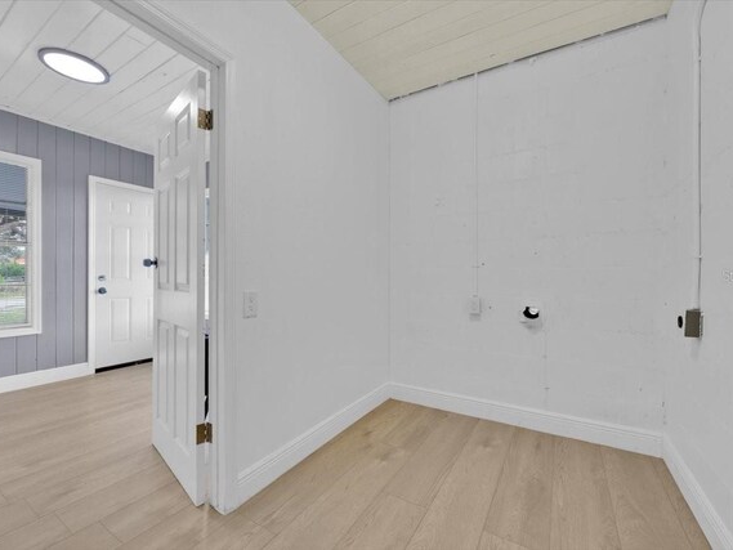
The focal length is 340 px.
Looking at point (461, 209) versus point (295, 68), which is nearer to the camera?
point (295, 68)

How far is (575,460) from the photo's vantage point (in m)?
1.84

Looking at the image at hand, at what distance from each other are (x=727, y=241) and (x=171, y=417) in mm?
2581

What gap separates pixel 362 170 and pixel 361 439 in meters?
1.85

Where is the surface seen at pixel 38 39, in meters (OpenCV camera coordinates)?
(-2.05, -1.47, 2.17)

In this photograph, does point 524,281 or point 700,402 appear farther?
point 524,281

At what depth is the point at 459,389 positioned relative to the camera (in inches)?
98.2

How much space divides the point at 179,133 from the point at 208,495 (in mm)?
1779

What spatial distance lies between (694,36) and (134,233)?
4.94 m

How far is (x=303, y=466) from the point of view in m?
1.84

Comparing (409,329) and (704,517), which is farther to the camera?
(409,329)

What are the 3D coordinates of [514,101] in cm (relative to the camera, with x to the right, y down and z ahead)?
(101, -118, 227)

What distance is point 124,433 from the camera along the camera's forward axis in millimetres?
2248

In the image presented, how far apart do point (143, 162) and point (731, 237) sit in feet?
16.7

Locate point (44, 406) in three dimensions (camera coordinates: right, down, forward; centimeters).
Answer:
(-253, 103, 272)

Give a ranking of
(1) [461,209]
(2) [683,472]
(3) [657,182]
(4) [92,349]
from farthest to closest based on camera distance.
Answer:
1. (4) [92,349]
2. (1) [461,209]
3. (3) [657,182]
4. (2) [683,472]

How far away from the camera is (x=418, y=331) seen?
106 inches

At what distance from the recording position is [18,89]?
275cm

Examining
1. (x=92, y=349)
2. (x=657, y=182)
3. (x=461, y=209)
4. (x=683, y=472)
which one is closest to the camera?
(x=683, y=472)

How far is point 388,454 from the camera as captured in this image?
1953 mm

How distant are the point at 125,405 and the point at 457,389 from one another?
2.64 m

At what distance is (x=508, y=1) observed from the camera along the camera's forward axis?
69.6 inches

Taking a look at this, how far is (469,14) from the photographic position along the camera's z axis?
1861 millimetres
